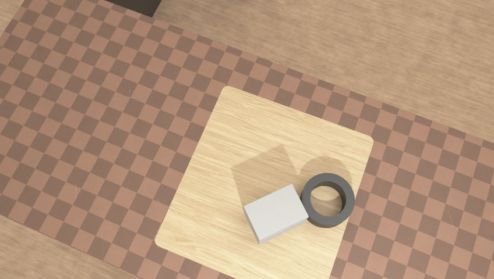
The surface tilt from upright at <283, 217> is 90 degrees.
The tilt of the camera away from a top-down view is 18 degrees.
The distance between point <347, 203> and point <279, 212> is 16 cm.
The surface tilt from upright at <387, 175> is 90 degrees.
